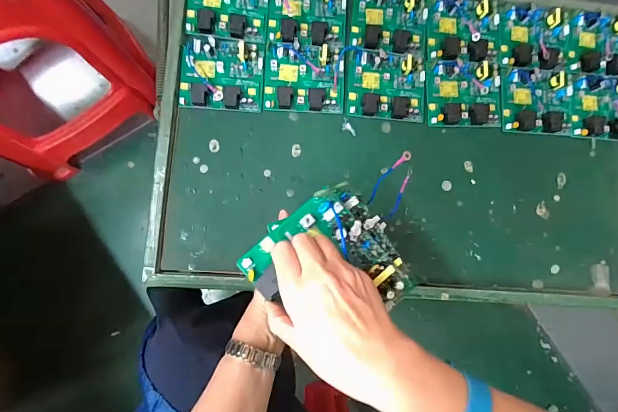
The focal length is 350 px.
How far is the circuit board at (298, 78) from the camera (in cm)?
57.6
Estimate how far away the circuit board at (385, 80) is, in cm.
58.8
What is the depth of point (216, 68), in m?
0.56
